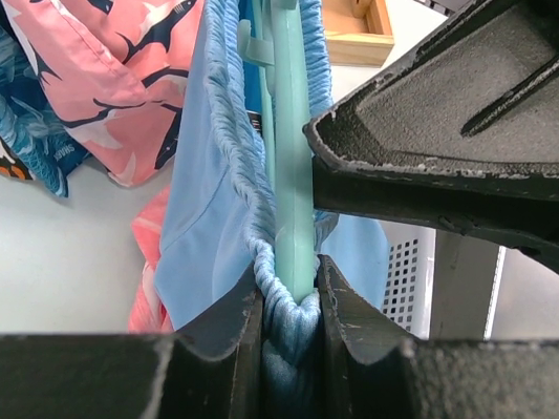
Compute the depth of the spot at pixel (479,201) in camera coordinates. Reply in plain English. 12.0 cm or so.
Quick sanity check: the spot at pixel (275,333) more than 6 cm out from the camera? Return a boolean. True
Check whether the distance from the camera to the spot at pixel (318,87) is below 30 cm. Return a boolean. True
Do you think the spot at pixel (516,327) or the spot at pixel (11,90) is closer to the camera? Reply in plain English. The spot at pixel (11,90) is closest.
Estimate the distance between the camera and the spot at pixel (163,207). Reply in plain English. I'd estimate 38.9 cm.
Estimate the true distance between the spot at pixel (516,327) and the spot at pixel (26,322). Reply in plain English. My estimate is 57.7 cm.
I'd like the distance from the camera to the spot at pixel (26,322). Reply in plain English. The camera is 43.2 cm from the spot at pixel (26,322).
